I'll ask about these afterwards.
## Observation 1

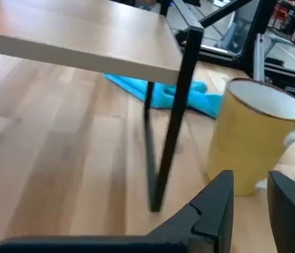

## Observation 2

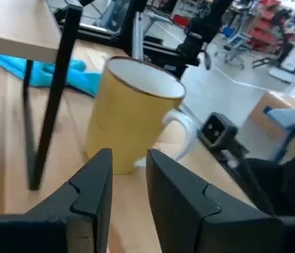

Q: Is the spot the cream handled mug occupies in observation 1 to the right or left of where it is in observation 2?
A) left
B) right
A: B)
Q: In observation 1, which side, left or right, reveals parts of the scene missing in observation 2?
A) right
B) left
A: B)
